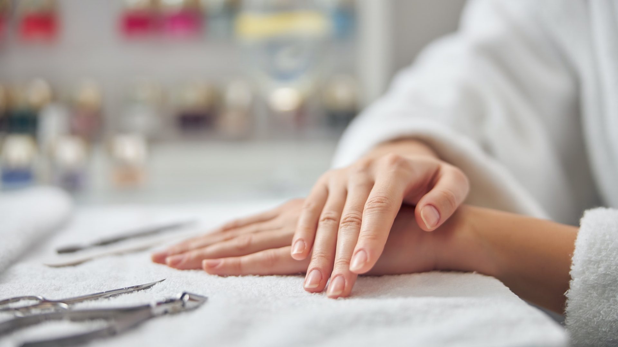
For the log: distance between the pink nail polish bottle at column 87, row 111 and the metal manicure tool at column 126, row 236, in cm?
53.8 cm

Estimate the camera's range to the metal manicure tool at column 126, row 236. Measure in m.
0.357 m

